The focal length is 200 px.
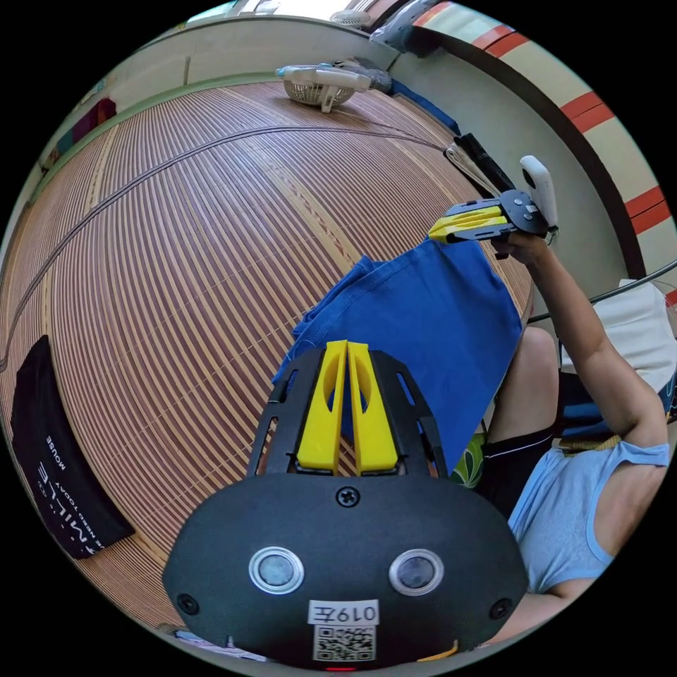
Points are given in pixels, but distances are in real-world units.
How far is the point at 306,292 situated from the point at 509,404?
2.613 ft

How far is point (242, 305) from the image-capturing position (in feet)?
0.77

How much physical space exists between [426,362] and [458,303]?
0.18 m

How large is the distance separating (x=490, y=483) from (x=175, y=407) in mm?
950

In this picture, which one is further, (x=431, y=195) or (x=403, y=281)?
(x=431, y=195)

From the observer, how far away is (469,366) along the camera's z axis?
1.257 feet

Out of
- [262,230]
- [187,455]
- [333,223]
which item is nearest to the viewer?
[187,455]

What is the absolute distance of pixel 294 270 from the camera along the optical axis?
0.27 meters

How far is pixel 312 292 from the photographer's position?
0.27 m

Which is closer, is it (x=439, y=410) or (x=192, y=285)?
(x=192, y=285)

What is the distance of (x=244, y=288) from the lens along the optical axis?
0.24 metres

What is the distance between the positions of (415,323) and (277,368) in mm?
232

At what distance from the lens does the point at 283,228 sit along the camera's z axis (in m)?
0.27

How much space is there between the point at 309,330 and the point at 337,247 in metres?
0.16

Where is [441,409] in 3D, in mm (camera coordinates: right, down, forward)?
(183, 118, 329)

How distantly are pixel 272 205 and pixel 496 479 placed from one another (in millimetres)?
1025

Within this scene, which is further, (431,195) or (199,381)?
(431,195)

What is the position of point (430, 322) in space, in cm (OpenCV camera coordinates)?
(16.1, -4.2, 34.4)

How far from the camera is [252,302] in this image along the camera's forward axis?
0.789ft

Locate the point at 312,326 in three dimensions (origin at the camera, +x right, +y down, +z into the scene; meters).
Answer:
(-0.037, -0.023, 0.240)

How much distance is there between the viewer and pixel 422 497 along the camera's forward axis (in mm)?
46

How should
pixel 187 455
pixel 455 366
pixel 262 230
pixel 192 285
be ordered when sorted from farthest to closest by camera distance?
1. pixel 455 366
2. pixel 262 230
3. pixel 192 285
4. pixel 187 455

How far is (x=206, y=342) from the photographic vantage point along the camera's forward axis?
0.21 meters
